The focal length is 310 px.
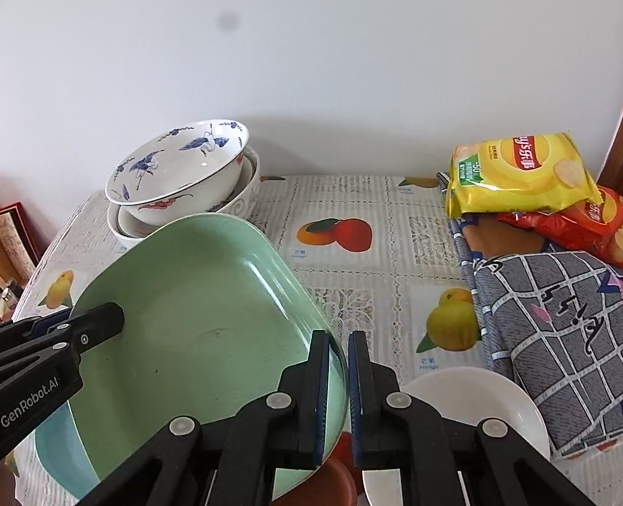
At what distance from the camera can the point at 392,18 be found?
0.28 meters

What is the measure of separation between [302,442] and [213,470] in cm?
2.6

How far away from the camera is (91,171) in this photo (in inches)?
18.09

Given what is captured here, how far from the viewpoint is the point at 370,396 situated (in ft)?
0.26

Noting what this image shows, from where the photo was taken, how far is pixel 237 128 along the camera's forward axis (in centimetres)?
35.1

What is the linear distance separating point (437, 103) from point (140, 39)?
41.8cm

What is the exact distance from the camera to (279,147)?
1.385ft

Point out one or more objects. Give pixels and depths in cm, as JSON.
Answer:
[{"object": "white plate", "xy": [473, 402], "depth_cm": 17.1}, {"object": "brown dish", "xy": [312, 498], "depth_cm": 16.1}, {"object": "checked cloth", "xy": [579, 326], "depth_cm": 19.8}]

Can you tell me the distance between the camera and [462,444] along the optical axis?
0.06 metres

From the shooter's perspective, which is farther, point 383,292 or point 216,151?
point 216,151

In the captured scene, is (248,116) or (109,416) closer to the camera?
(109,416)

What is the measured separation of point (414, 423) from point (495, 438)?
0.068 ft

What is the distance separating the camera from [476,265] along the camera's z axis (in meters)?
0.26

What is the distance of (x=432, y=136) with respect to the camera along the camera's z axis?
0.39 meters

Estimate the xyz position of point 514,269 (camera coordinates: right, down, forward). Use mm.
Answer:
(180, 14, 235)

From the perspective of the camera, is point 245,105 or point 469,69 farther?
point 245,105

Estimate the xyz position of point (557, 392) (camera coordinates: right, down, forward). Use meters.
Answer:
(0.164, 0.094, 0.144)

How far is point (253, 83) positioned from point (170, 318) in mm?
324
